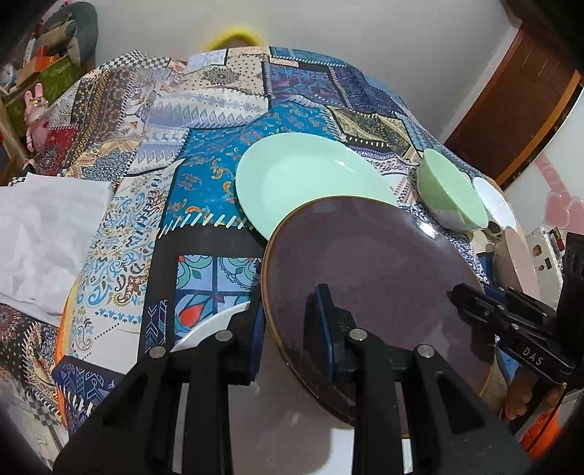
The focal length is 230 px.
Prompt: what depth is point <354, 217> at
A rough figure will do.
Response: Its depth is about 18 centimetres.

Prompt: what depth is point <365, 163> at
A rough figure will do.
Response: Its depth is about 27 centimetres.

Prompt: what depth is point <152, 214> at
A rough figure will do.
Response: Its depth is about 20 centimetres.

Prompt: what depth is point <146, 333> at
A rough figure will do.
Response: Its depth is about 13 centimetres.

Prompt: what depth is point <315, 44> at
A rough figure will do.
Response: Its depth is about 99 centimetres.

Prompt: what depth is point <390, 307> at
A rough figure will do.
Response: Its depth is about 14 centimetres.

